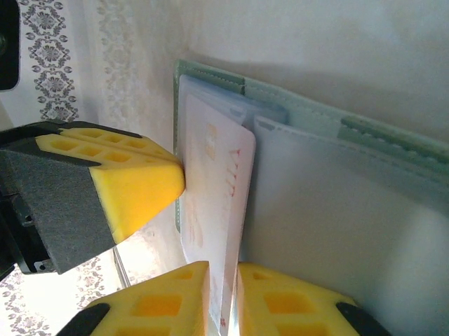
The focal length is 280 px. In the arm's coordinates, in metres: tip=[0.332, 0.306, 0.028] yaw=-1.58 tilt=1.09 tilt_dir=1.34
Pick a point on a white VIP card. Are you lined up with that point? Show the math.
White VIP card: at (219, 146)
Spot straight below the gripper: (228, 274)
Gap right in the picture ≈ -0.007 m
Gap up in the picture ≈ 0.043 m
Picture right, in the arm's axes = (cos(yaw), sin(yaw)) = (cos(-1.58), sin(-1.58)) = (-0.009, -1.000)
Picture up, in the arm's axes = (-sin(yaw), cos(yaw)) = (1.000, -0.009)
Move = gap right × picture right + gap up × picture up = -0.007 × (-0.009, -1.000) + 0.043 × (1.000, -0.009) = (0.043, 0.007) m
New position = tip + move = (0.332, 0.306) + (0.043, 0.007) = (0.375, 0.313) m
Distance to move = √(0.043² + 0.007²) = 0.044 m
Lined up (within 0.02 m)? 0.044 ≥ 0.02, so no
